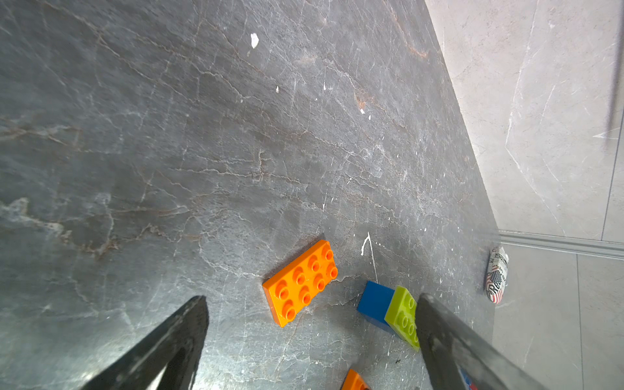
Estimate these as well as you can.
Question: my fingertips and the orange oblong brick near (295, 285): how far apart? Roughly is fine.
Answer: Approximately 0.07 m

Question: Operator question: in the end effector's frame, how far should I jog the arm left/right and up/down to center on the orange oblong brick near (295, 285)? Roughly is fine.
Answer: Left by 0.01 m, down by 0.05 m

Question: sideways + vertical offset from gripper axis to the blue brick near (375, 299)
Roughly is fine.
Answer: Right by 0.07 m, down by 0.11 m

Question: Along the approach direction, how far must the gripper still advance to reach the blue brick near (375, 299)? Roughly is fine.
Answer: Approximately 0.09 m

